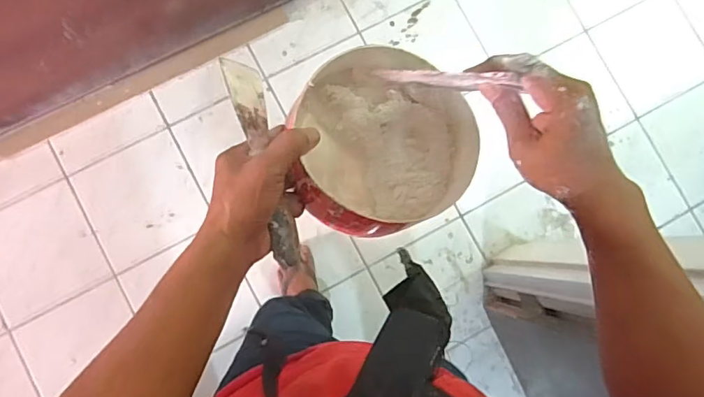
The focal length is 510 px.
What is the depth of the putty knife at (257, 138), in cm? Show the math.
Opposite edges: (238, 61), (295, 266)
True size across the line of sight: about 19.1 cm
Size in the image = sqrt((295 - 238)^2 + (266 - 61)^2) = 213 px
Depth = focal length * true size / size in the image = 510 * 19.1 / 213 = 45.7 cm
